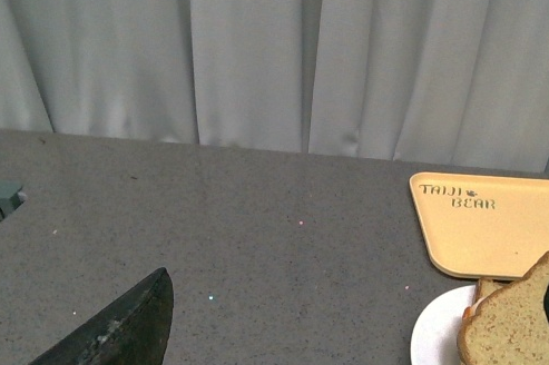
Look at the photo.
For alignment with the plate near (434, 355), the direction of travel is right.
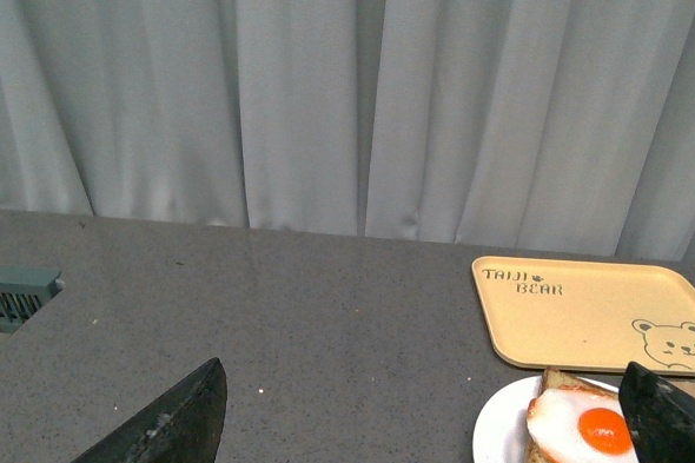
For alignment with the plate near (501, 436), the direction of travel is right.
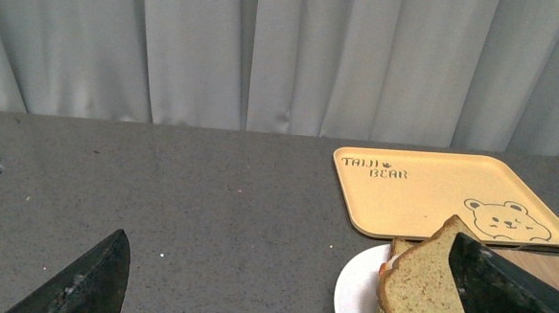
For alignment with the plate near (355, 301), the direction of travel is right.
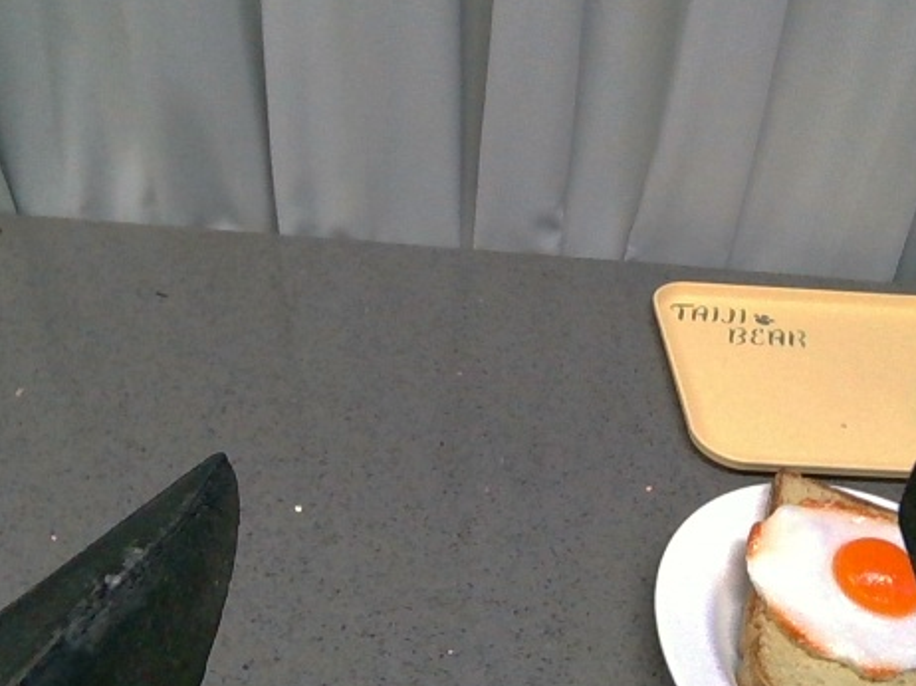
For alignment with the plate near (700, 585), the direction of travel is right.
